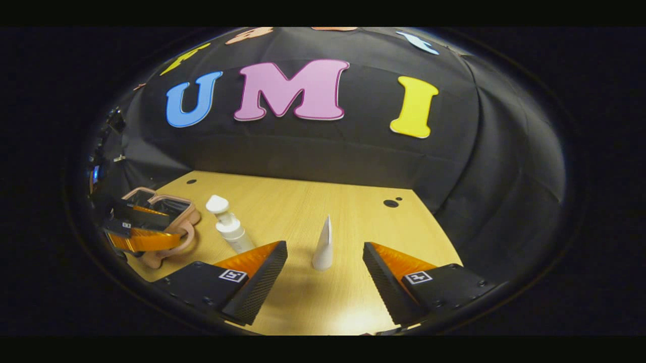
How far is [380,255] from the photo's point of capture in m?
0.11

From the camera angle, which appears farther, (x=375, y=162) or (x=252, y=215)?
(x=375, y=162)

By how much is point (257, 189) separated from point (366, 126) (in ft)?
1.41

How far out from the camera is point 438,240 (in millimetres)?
321

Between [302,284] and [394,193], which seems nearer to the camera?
[302,284]

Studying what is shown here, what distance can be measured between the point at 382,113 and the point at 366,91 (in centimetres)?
9.7

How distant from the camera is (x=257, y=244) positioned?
287mm

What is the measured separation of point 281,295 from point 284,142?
49.5 cm

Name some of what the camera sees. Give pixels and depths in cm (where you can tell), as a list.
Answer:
- suitcase [193,219]
- bottle [229,225]: 19.7 cm
- tube [323,245]

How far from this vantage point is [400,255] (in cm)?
10.6

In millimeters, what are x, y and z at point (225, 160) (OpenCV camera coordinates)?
(-427, -164, 545)

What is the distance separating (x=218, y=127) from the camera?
1.397 feet

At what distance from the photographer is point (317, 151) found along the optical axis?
0.51 m

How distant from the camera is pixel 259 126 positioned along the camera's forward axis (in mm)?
439

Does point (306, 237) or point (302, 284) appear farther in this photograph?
point (306, 237)

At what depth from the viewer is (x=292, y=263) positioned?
0.835ft

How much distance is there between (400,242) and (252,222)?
373 mm

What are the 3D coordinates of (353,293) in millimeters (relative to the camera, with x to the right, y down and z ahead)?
(51, 196, 202)
